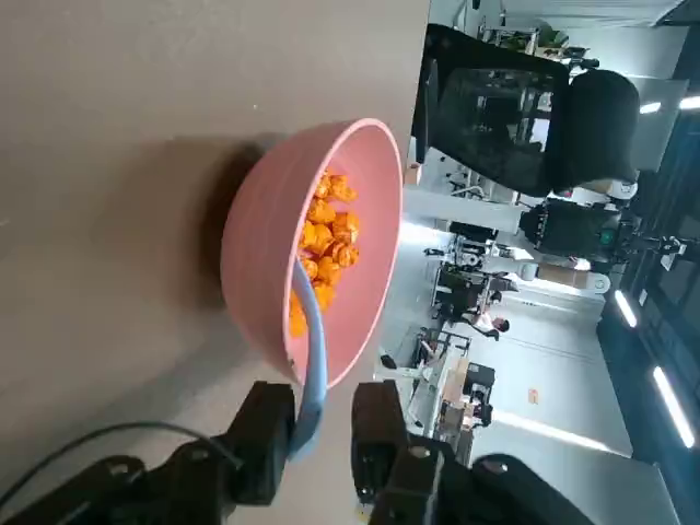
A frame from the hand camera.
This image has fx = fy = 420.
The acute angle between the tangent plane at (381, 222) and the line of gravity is 12 degrees.
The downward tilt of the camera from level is 19 degrees.
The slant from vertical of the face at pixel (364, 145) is 21 degrees.
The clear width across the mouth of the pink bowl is 12.8 cm.
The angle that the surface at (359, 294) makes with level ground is 79 degrees.
